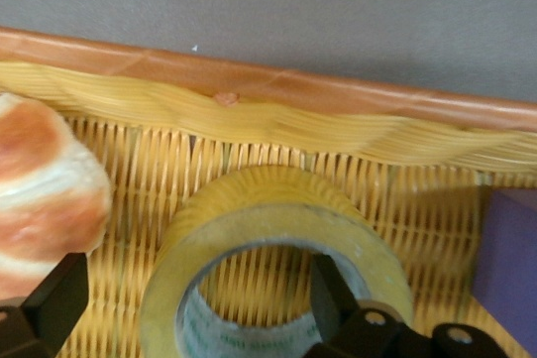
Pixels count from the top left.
Prompt: Which way should the camera pan to bring the croissant toy at pixel 22,178 to the middle of the frame: left or right?
Response: Left

Prompt: If the image is turned a quarter turn counterclockwise, does the tape at pixel 269,198 end up lower or higher than the croissant toy at pixel 22,178?
Response: Higher

